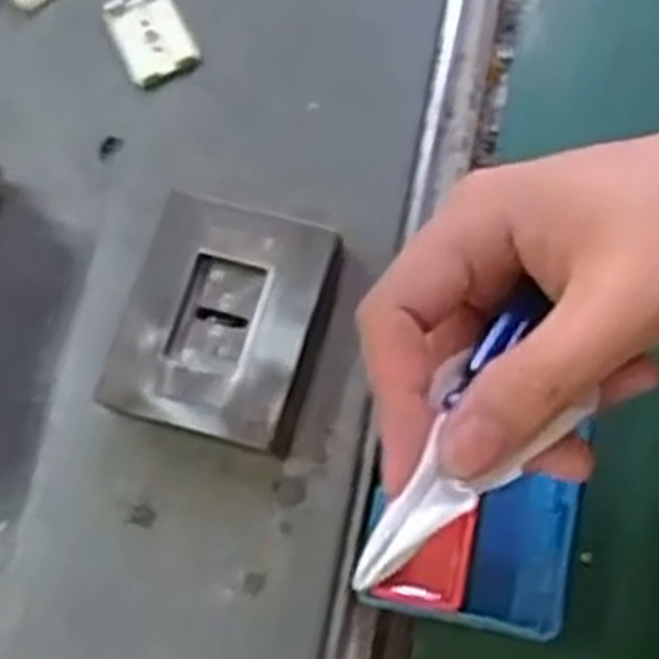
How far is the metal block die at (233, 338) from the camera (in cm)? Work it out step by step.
Endpoints: (253, 209), (188, 433)
Real span ≈ 8.3 cm
Span in the image = sqrt((253 - 188)^2 + (433 - 209)^2) = 233 px
Focal length ≈ 1160 px
Distance = focal length * real span / span in the image = 1160 * 8.3 / 233 = 41.3 cm
